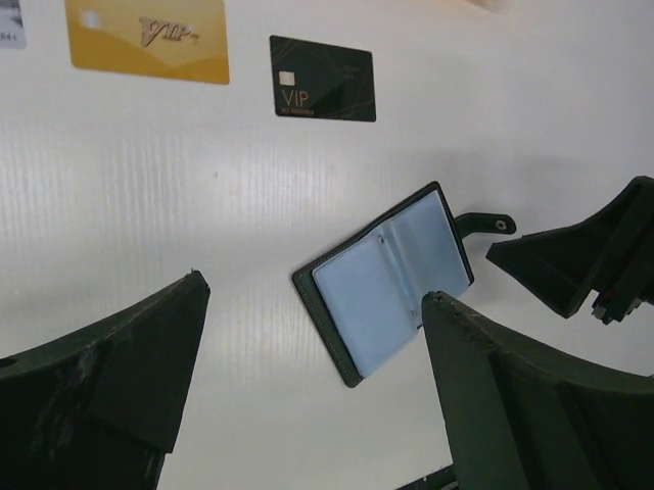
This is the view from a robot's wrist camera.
Question: If this photo were mirrored by mistake, on which side of the tan-gold card located at (153, 38) would the black credit card located at (321, 81) appear, left or right?
Answer: left

Question: Would a sideways shift to the camera's left take the gripper away from or toward the tan-gold card located at (153, 38)?
Answer: toward

